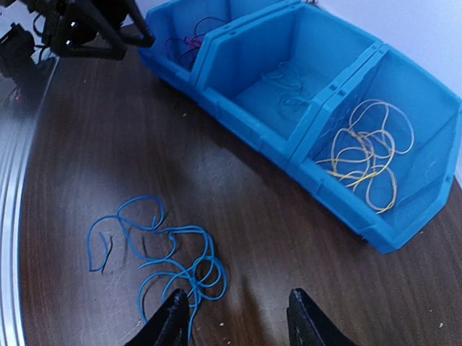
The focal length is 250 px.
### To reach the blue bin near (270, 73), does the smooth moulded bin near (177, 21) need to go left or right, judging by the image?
Right

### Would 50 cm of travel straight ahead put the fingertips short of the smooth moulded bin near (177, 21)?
No

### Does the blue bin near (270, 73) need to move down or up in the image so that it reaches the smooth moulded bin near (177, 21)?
Up

